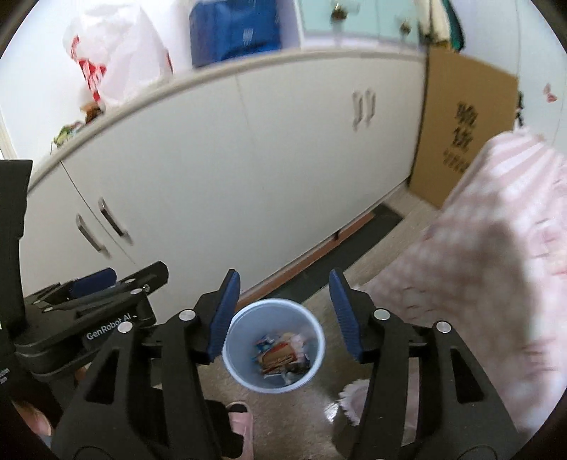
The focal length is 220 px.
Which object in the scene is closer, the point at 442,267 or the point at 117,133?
the point at 442,267

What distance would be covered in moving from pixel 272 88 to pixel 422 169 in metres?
0.971

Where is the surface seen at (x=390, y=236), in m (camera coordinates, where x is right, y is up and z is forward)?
(0.502, -0.088, 0.948)

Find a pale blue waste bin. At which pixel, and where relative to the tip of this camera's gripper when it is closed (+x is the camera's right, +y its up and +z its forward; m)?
(234, 368), offset (-0.123, -0.331, 0.301)

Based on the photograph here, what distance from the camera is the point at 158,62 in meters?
0.358

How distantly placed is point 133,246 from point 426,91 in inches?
50.24

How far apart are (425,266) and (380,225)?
34.19 inches

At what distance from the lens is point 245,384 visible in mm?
388

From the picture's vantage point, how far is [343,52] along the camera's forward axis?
44.6 cm

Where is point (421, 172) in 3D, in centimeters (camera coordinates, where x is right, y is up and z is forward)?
(75.0, 25.1, 101.1)

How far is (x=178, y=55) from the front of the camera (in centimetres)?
56.7

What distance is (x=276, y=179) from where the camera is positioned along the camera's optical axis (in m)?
0.571

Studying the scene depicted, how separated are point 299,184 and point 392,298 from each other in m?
0.437

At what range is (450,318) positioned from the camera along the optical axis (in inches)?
5.73

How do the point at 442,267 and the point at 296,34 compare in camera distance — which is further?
the point at 296,34

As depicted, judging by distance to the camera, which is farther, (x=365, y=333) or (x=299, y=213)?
(x=299, y=213)

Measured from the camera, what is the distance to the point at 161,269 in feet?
0.482

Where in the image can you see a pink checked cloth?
(478, 265)

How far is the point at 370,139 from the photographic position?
2.333 ft
